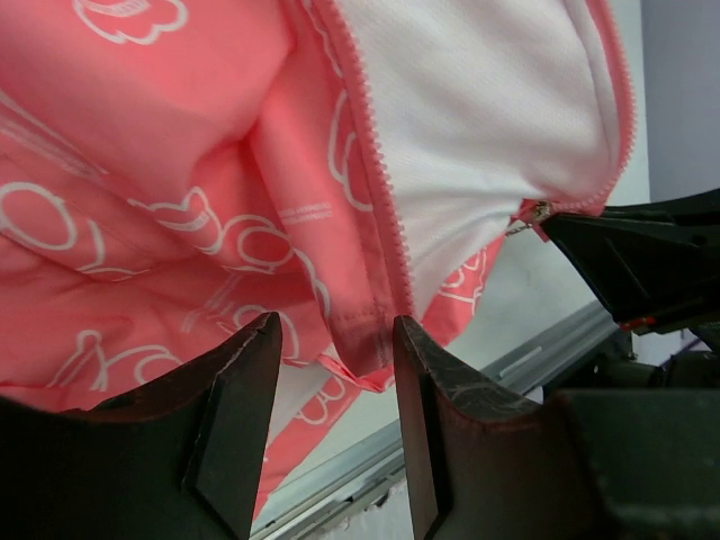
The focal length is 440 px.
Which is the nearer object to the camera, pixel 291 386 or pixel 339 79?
pixel 339 79

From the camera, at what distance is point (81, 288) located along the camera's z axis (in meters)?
0.171

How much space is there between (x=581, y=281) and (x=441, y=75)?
0.363 metres

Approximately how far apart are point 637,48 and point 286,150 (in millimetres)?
605

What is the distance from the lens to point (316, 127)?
0.141 meters

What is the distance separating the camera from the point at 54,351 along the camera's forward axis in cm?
16.3

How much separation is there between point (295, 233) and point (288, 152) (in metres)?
0.026

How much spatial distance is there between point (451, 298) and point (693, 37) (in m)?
0.602

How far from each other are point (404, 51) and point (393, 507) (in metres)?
0.291

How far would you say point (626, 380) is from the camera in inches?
17.87

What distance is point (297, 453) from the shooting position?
0.847 feet

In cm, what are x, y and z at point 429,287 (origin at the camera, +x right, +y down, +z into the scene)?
(4.1, 0.7, 23.4)

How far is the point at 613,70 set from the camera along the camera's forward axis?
21.5 centimetres

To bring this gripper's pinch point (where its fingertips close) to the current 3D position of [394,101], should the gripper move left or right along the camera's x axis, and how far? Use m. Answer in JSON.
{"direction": "right", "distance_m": 0.024}

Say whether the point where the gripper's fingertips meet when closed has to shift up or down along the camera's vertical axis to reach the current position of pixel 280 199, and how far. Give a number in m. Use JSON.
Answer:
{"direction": "up", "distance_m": 0.041}

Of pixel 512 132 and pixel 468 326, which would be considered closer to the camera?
pixel 512 132

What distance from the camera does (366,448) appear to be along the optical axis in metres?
0.296

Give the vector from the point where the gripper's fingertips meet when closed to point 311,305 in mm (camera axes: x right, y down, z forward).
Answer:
(-14, -2, 57)

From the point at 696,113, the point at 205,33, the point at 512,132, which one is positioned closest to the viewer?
the point at 205,33

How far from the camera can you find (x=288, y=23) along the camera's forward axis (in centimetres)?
13.6

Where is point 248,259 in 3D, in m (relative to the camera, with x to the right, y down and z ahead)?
(-0.040, -0.006, 0.169)

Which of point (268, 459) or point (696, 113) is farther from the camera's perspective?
point (696, 113)

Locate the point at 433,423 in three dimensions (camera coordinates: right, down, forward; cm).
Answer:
(1.5, 2.7, 7.9)

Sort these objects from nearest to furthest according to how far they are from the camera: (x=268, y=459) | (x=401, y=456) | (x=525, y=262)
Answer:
(x=268, y=459) → (x=401, y=456) → (x=525, y=262)

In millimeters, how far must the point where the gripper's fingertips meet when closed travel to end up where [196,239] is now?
55

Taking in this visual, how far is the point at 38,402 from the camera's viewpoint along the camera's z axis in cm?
16.5

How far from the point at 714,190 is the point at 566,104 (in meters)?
0.123
